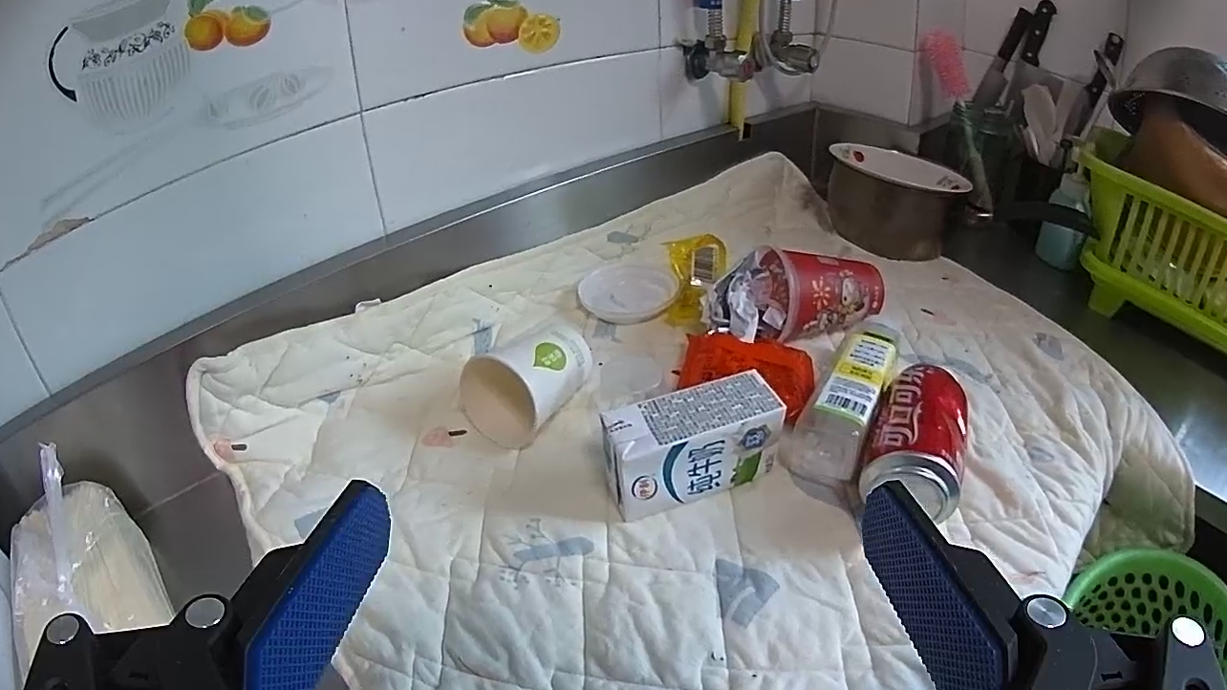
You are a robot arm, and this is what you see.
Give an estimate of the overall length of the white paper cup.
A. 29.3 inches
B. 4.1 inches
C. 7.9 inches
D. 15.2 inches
B
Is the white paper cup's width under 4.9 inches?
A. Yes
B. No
A
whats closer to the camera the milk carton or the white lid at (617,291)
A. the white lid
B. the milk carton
B
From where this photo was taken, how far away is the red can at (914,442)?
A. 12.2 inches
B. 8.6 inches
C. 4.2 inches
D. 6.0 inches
A
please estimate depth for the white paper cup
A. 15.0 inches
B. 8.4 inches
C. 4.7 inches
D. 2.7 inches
A
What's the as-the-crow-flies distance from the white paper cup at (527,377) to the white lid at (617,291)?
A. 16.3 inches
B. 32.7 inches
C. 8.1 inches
C
